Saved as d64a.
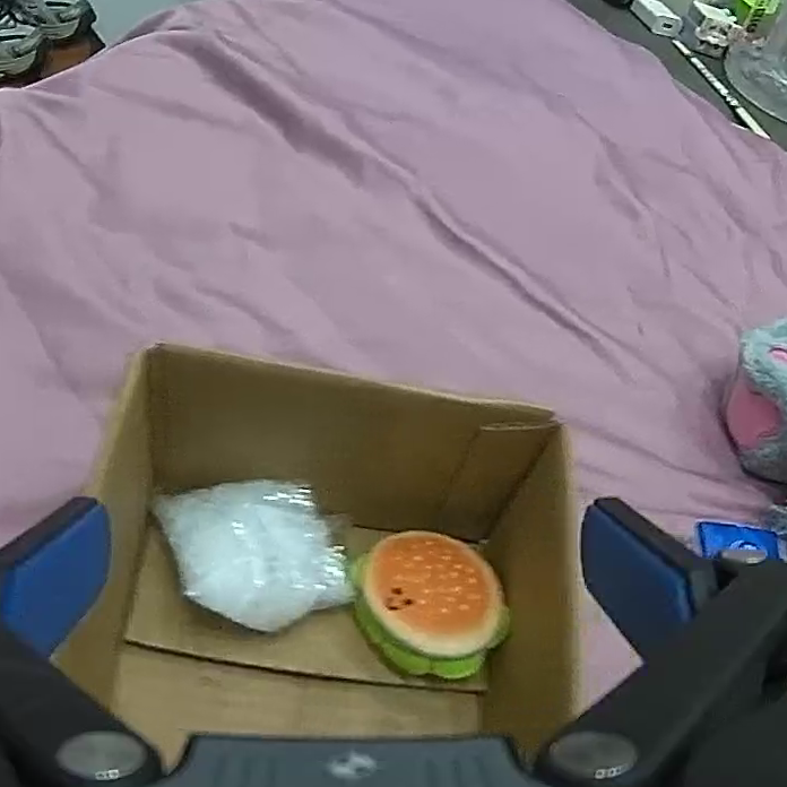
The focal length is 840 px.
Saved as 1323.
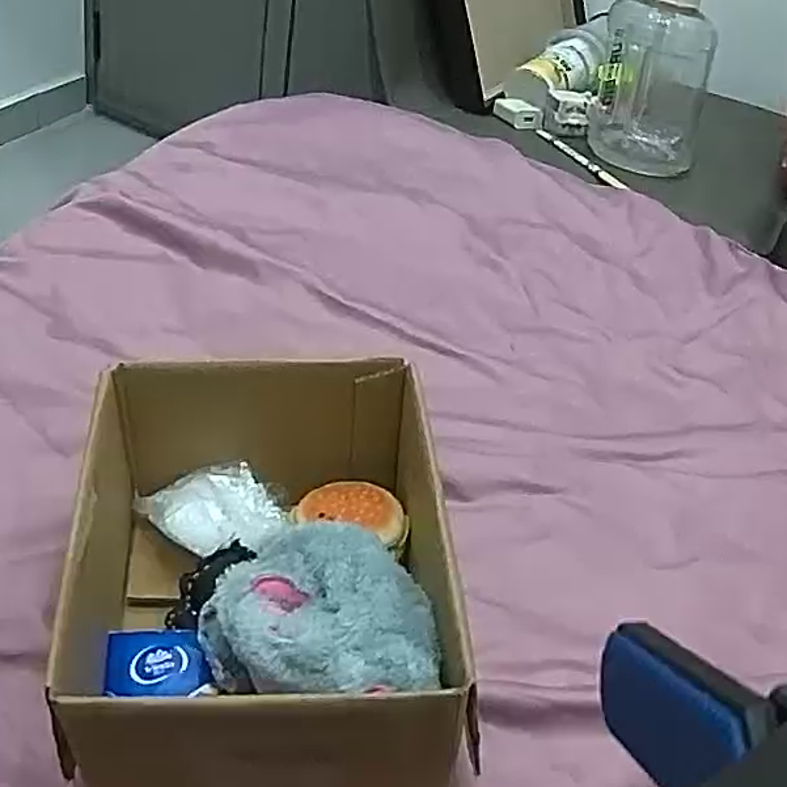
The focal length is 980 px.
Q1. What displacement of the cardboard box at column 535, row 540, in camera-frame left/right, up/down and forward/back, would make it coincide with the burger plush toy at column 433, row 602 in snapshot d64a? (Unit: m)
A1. Left 0.035 metres / down 0.026 metres / forward 0.009 metres

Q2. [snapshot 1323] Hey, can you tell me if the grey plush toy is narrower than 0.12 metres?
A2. Yes

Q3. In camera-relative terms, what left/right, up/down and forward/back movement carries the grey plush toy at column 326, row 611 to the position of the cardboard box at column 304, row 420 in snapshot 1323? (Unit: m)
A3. Left 0.007 metres / up 0.069 metres / forward 0.133 metres

